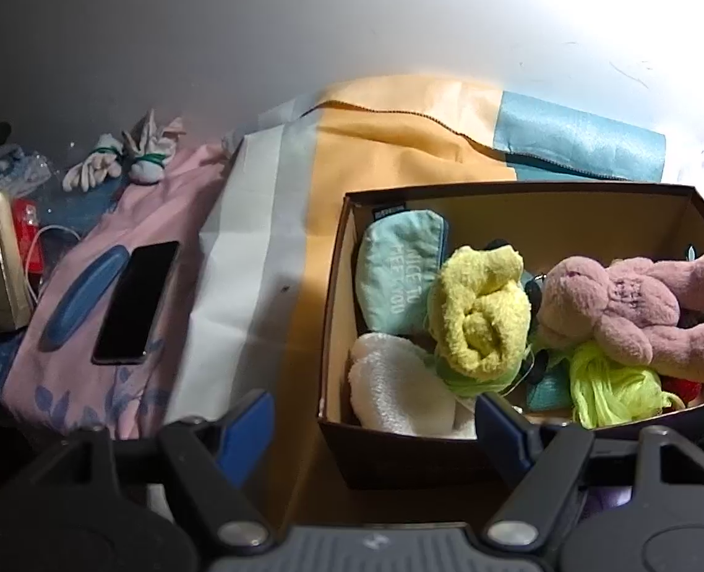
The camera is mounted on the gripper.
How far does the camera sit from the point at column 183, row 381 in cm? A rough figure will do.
36
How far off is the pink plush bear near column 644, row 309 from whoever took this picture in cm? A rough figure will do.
27
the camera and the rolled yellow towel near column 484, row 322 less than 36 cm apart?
Yes
